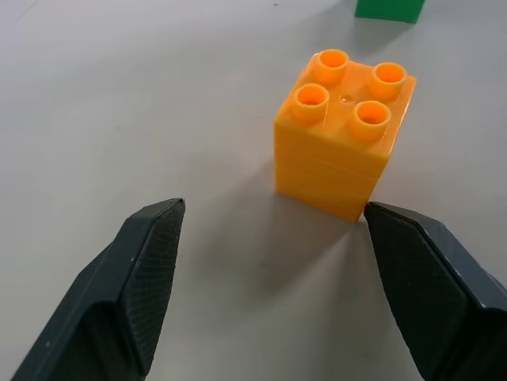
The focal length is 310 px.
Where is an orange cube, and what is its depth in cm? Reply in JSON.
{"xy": [338, 121], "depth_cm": 8.8}
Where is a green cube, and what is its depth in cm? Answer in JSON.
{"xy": [391, 12], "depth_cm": 15.9}
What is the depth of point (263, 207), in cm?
11.4
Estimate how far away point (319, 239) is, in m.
0.106
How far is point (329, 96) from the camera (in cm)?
8.5
